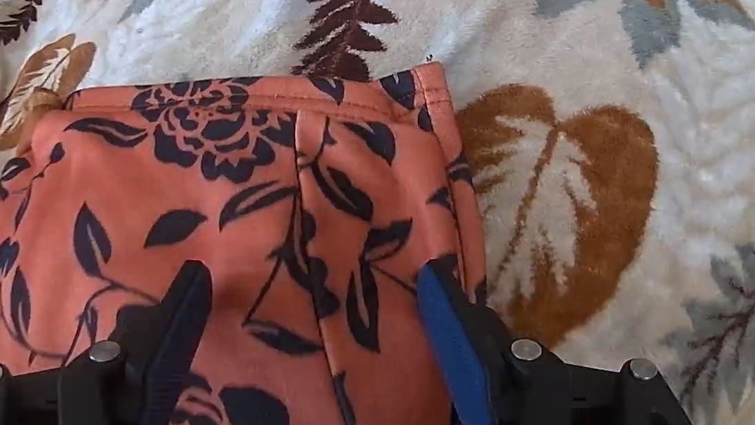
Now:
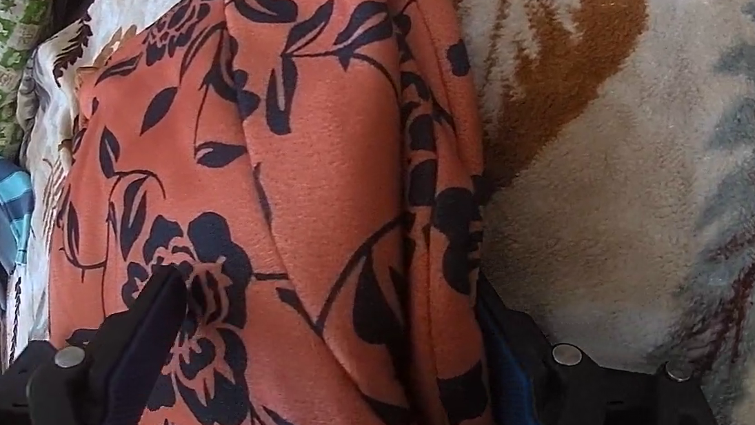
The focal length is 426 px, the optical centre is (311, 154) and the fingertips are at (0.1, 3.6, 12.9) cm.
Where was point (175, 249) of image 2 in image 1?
[193, 399]
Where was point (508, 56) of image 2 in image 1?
[506, 289]
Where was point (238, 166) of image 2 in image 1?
[311, 363]
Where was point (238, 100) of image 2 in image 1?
[315, 293]
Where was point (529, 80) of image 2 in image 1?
[517, 314]
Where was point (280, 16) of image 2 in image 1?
[358, 210]
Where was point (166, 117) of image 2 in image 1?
[186, 244]
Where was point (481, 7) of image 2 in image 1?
[495, 235]
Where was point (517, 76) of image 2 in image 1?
[509, 308]
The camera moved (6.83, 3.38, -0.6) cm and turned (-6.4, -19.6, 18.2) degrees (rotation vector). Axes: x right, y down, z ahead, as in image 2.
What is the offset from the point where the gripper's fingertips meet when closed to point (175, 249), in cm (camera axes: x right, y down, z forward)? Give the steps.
In image 1: (193, 399)
Lens distortion: large, but it mostly cancels out here
With the camera's turn undone = (193, 399) rotated by (6.4, 19.6, -18.2) degrees = (411, 339)
Disparity in x = 411 - 175 = 236 px
Pixels from centre = 411 - 311 = 100 px
Depth = (focal length · move right - pixels from centre · move ahead) / disparity = (426 · 6.83 - 100 · (-0.6)) / 236 = (2909.58 - (-60)) / 236 = 2969.58 / 236 = 12.6 cm
Right of the camera ≈ -4.3 cm
Down from the camera ≈ 3.0 cm
Offset = (right, down, depth) - fingertips = (-4.3, 3.0, 12.6) - (0.1, 3.6, 12.9) = (-4.4, -0.6, -0.3) cm
Between the fingers? maybe
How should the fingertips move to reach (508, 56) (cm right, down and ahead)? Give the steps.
In image 1: (506, 289)
Lens distortion: too large to triangulate
Depth by eye ≈ 12.0 cm
Right of the camera ≈ 6.1 cm
Down from the camera ≈ -3.1 cm
Offset = (right, down, depth) - fingertips = (6.1, -3.1, 12.0) - (0.1, 3.6, 12.9) = (6.0, -6.7, -0.9) cm
Between the fingers? no
